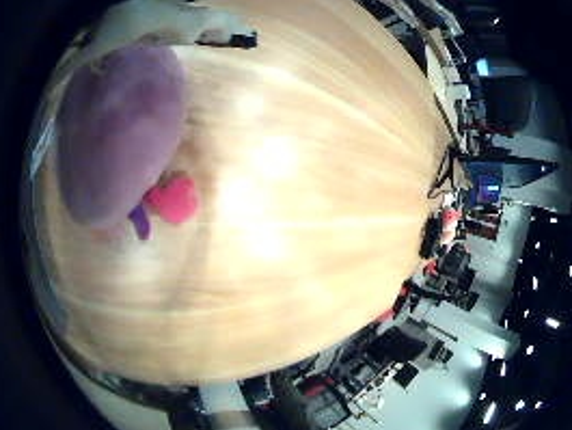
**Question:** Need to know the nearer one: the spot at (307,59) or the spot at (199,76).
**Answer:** The spot at (199,76)

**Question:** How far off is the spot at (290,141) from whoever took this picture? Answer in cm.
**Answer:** 16.4 cm

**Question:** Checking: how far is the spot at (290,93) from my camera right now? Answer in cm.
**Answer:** 14.8 cm

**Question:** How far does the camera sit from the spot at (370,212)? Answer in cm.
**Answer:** 25.0 cm

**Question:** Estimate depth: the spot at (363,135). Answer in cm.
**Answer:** 20.2 cm

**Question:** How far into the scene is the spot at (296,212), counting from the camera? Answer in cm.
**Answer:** 19.0 cm

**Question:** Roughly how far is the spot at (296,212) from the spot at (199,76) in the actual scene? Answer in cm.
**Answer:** 17.6 cm

